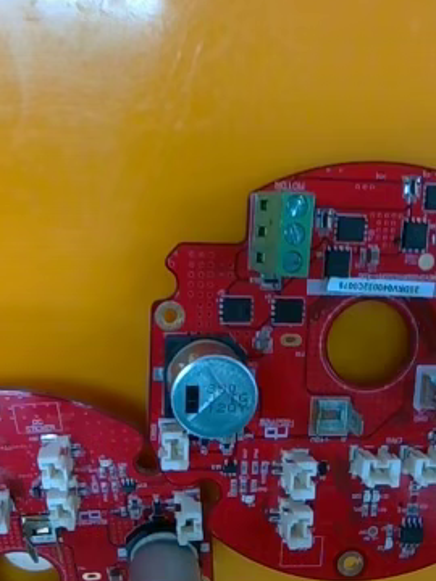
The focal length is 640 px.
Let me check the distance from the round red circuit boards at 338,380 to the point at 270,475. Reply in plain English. I get 2.5 centimeters.
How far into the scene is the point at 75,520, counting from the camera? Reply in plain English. 13.0 centimeters.
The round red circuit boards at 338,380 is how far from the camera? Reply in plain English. I'd estimate 13.6 centimeters.
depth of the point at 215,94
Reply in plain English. 12.7 centimeters.
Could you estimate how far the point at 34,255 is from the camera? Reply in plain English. Close to 13.3 centimeters.
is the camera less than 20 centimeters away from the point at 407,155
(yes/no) yes
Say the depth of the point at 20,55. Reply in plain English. About 12.2 centimeters from the camera.
